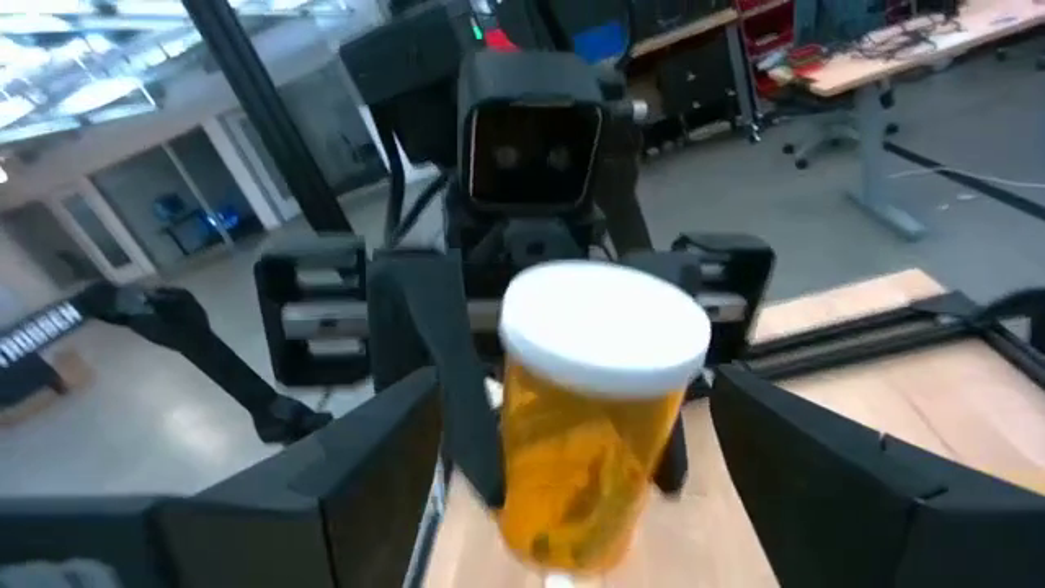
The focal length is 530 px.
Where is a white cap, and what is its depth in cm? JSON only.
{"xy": [604, 327], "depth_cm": 8.5}
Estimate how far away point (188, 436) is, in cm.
319.7
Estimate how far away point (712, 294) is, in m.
0.205
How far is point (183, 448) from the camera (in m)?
3.093
